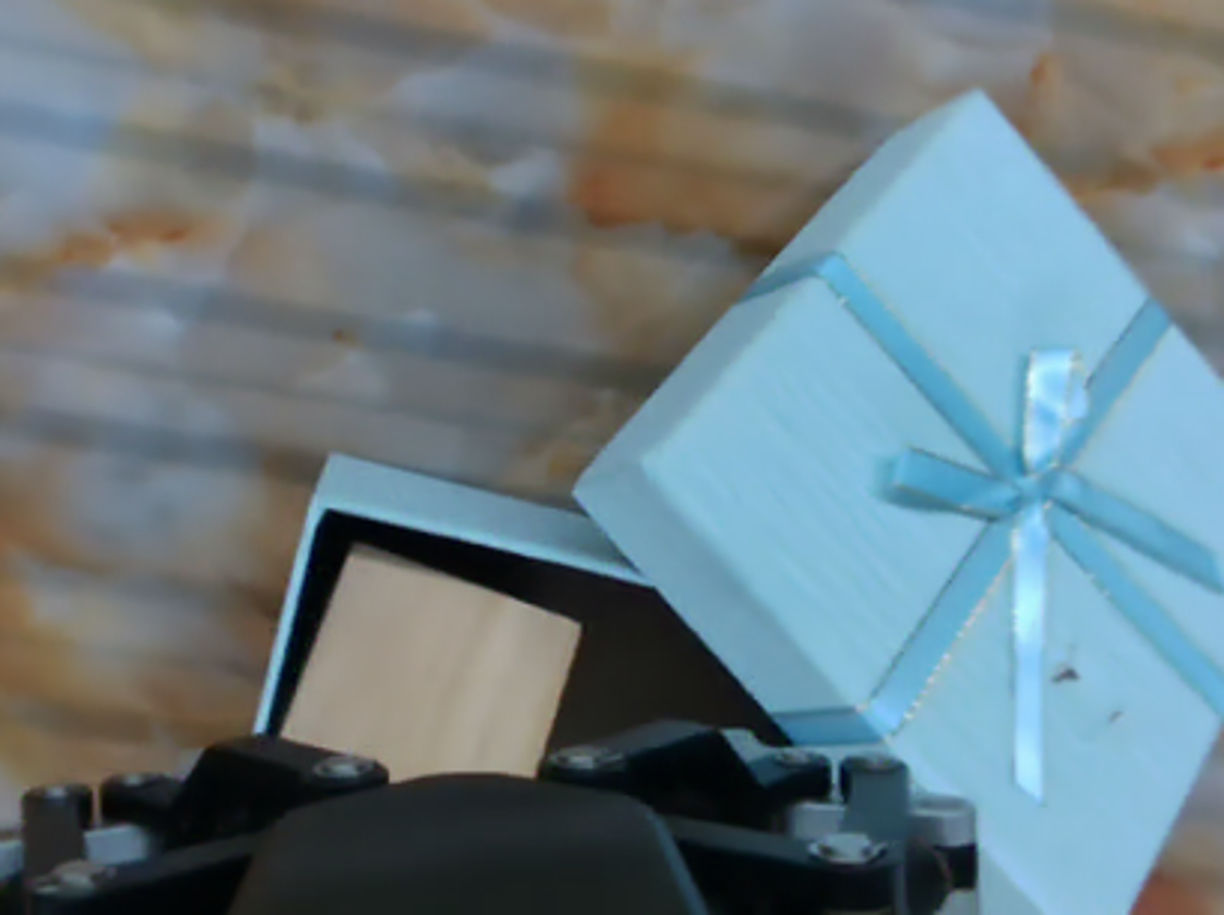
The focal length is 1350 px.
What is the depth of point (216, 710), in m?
0.378
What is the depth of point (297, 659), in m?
0.321
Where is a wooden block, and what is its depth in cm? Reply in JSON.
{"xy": [438, 662], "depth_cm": 31.6}
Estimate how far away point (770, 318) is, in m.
0.302
